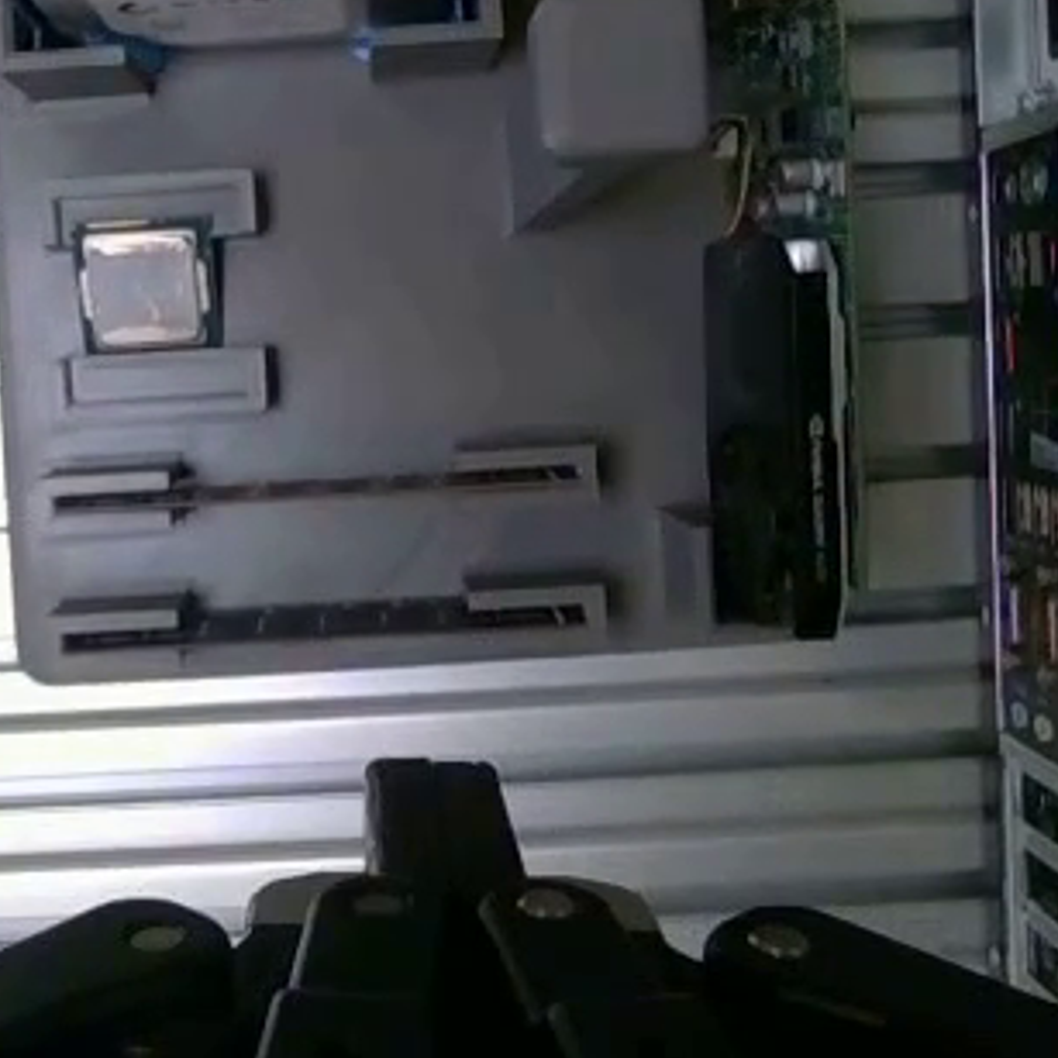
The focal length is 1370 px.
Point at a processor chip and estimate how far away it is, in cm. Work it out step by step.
Pixel: (146, 273)
Edge pixels: (81, 290), (212, 282)
Size in pixels = sqrt((212 - 81)^2 + (290 - 282)^2) = 131 px
Real size: about 3.5 cm
Depth = focal length * real size / size in pixels = 1370 * 3.5 / 131 = 36.6 cm
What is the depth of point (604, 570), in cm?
36.9
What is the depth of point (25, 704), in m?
0.383
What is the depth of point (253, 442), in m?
0.371
